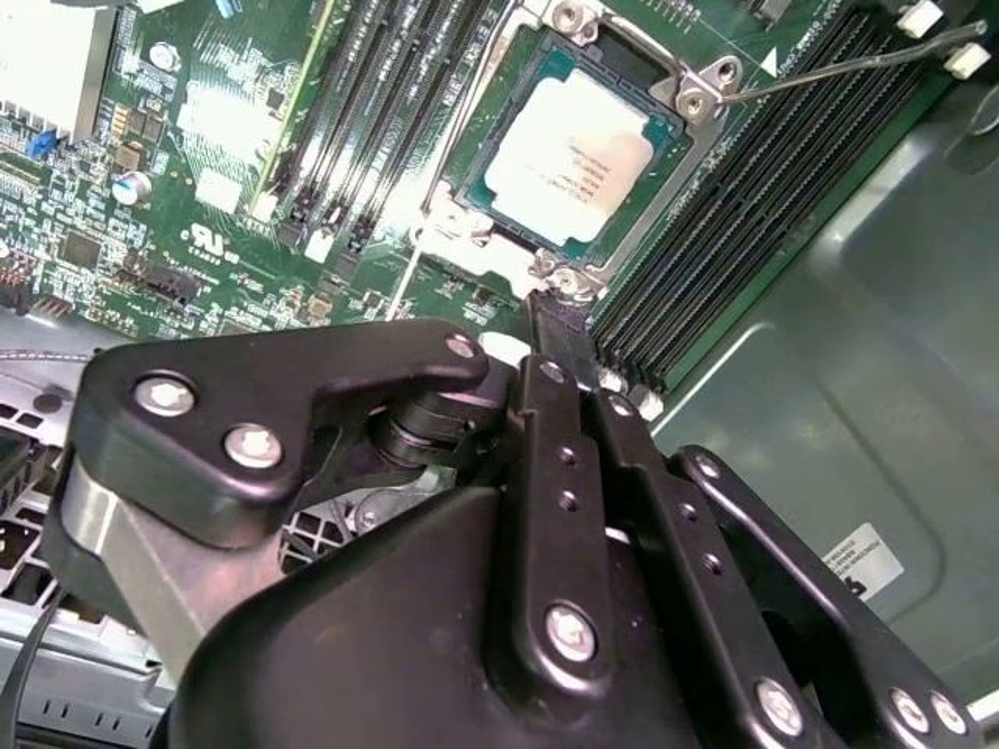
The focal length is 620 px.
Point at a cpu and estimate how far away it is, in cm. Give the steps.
Pixel: (570, 156)
Edge pixels: (525, 226), (613, 93)
Apparent size = sqrt((613 - 525)**2 + (226 - 93)**2) = 159 px
Real size ~ 4.8 cm
Depth = focal length * real size / apparent size = 620 * 4.8 / 159 = 18.7 cm
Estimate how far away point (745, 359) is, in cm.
22.6
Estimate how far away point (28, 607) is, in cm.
20.8
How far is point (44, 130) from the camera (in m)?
0.190
